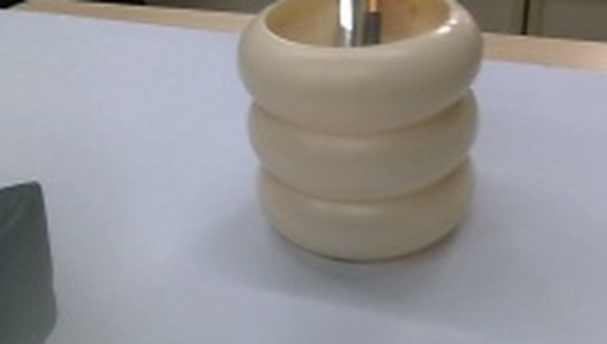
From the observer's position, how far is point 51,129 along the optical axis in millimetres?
418

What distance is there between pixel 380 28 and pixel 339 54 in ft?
0.208

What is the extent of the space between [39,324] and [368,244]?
0.199m

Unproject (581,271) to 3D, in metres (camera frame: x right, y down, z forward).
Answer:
(0.117, 0.042, 0.270)

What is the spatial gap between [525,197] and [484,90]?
119mm

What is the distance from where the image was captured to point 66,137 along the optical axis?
40.6 centimetres

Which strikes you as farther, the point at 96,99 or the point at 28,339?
the point at 96,99

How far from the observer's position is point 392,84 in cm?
23.6

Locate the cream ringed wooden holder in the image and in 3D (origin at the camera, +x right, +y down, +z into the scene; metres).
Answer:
[362,137], at (0.023, -0.013, 0.250)

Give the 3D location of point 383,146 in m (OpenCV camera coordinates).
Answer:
(0.031, -0.010, 0.251)

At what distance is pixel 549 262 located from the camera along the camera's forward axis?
0.276 m

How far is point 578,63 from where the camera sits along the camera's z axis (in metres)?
0.483

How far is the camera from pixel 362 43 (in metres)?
0.291

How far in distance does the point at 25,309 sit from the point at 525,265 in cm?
23.4

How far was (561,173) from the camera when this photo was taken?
330 millimetres

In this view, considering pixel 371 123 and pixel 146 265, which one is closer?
pixel 371 123

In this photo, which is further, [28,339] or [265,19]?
[265,19]

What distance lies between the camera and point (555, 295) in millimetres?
260
